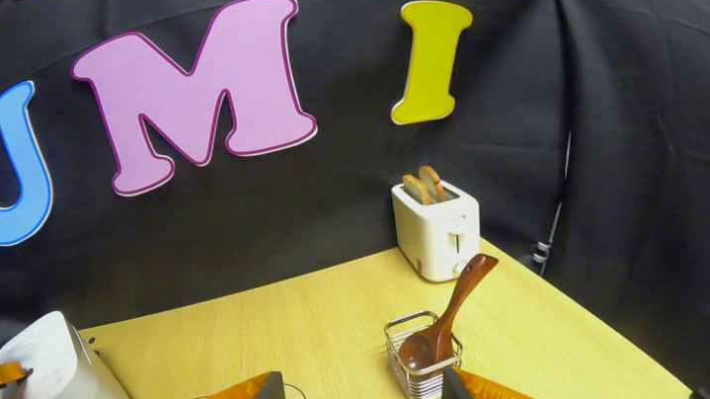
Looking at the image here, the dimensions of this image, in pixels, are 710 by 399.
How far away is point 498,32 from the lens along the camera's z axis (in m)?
0.562

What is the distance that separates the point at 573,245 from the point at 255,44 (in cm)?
85.4

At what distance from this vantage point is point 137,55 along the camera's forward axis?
1.094 feet

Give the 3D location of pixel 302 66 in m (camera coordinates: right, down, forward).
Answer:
(-0.081, -0.243, 0.463)

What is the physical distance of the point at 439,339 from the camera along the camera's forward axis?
13.01 inches

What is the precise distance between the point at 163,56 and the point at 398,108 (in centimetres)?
42.7

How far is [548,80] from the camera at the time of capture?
0.622 metres

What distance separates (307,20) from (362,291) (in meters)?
0.569

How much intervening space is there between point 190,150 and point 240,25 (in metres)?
0.234

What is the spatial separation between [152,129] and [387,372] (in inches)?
21.31

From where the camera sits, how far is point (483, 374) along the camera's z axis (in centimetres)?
35.5

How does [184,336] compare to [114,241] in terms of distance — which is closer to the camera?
[114,241]

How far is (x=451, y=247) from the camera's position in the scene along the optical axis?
56.0 cm

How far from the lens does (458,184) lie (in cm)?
73.6

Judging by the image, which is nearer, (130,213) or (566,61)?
(130,213)

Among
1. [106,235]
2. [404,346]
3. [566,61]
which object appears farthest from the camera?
[566,61]

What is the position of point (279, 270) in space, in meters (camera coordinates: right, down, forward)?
(-0.164, 0.171, 0.660)

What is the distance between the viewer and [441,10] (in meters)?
0.497

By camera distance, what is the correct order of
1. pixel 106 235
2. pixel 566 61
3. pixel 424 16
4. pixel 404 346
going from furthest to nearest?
1. pixel 566 61
2. pixel 424 16
3. pixel 106 235
4. pixel 404 346

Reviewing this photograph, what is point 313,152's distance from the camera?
0.560 metres

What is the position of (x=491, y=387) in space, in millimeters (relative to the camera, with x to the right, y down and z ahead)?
(60, 89, 104)

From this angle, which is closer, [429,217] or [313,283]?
[429,217]

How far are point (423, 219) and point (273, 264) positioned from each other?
0.329 m
